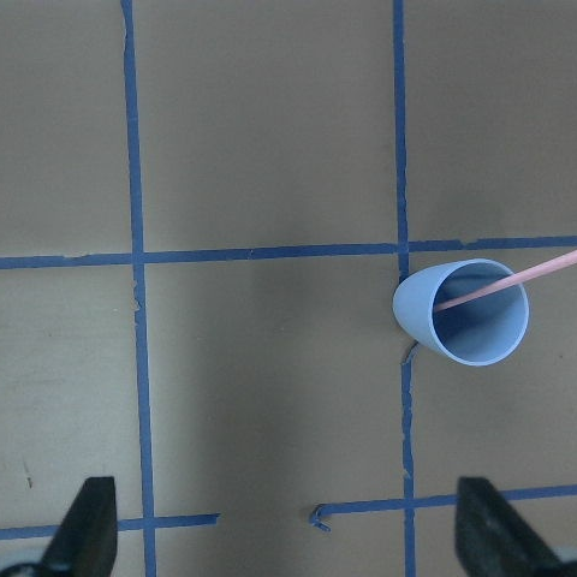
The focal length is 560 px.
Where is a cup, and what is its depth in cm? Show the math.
Location: (459, 316)
Edge pixels: (393, 312), (529, 312)
Size in the image = 529 - 393 = 136 px
True size: about 11.1 cm
Distance from the camera = focal length * true size / size in the image = 560 * 11.1 / 136 = 45.7 cm
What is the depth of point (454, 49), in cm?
50.6
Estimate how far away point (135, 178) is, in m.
0.49
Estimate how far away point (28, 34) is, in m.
0.47
